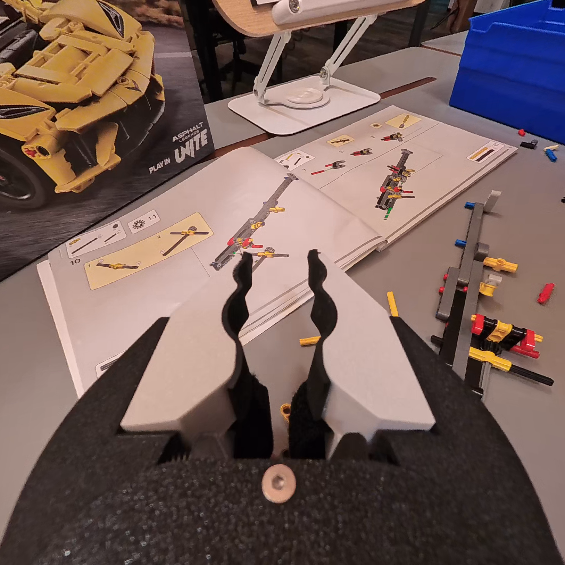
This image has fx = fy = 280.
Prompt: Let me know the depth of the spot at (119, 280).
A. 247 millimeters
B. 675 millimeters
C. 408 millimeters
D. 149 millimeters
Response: A

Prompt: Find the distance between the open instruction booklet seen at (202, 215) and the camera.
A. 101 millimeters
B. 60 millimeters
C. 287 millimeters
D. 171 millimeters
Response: C

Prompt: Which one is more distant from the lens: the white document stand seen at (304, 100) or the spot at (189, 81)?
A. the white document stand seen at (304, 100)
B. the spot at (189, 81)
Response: A

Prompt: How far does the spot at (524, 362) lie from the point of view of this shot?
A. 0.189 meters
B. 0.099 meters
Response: A

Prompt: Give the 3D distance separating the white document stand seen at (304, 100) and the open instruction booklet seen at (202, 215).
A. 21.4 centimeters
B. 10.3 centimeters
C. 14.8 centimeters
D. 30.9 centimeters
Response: D

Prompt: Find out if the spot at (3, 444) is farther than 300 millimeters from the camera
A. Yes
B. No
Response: B

